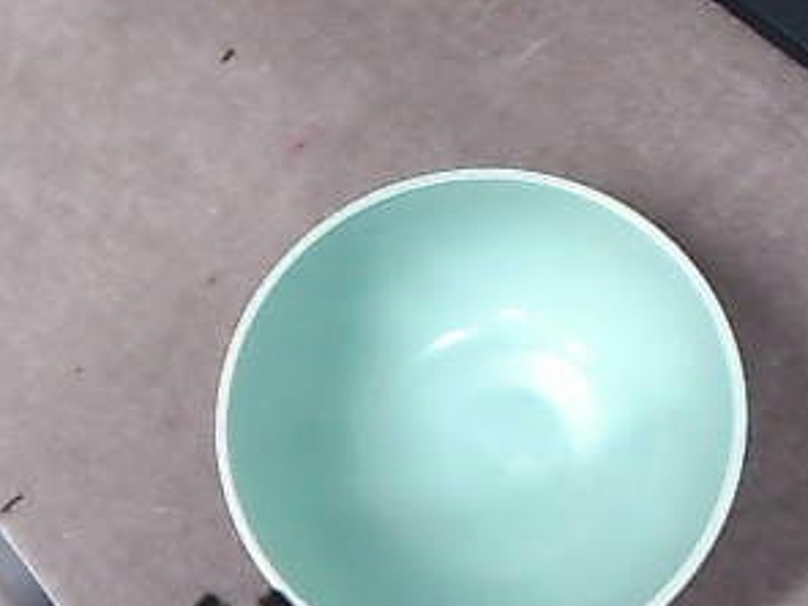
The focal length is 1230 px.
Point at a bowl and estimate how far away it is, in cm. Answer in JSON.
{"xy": [484, 421], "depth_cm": 32.8}
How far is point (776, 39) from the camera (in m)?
0.34
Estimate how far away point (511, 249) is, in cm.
31.1
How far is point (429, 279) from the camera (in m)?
0.32
